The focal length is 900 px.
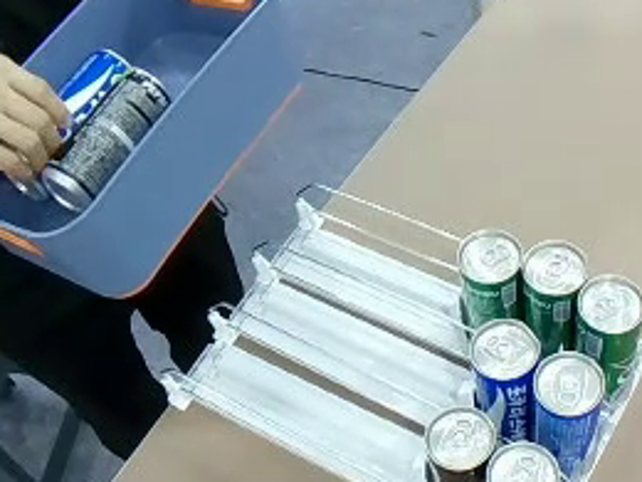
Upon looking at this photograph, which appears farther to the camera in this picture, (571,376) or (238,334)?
(238,334)

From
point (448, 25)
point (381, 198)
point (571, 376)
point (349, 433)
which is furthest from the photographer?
point (448, 25)

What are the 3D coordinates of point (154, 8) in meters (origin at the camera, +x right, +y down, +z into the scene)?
(-0.158, -0.220, 0.811)

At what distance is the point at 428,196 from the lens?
3.000 ft

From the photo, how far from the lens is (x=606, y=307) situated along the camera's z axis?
2.082 ft

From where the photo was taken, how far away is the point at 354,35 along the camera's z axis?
2.459 m

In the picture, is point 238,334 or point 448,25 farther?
point 448,25

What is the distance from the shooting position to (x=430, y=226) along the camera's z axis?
2.922ft

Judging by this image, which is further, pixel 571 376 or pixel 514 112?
pixel 514 112

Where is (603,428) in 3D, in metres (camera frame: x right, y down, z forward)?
(0.238, 0.155, 0.709)

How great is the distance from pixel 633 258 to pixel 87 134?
1.681ft

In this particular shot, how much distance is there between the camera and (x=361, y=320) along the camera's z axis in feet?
2.746

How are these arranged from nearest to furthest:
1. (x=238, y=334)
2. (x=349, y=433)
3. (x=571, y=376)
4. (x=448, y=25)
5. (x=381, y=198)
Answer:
1. (x=571, y=376)
2. (x=349, y=433)
3. (x=238, y=334)
4. (x=381, y=198)
5. (x=448, y=25)

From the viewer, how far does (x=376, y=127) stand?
2.269 meters

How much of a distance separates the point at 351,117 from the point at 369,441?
5.313 feet

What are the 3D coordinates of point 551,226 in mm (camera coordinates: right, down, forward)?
(228, -17, 861)

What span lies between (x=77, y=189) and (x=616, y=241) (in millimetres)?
504

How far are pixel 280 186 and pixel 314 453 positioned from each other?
1.484 m

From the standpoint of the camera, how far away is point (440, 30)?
2412 mm

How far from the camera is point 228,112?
71.9 centimetres

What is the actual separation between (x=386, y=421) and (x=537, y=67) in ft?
1.541

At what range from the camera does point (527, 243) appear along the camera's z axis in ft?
2.808

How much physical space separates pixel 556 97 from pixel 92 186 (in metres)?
0.531
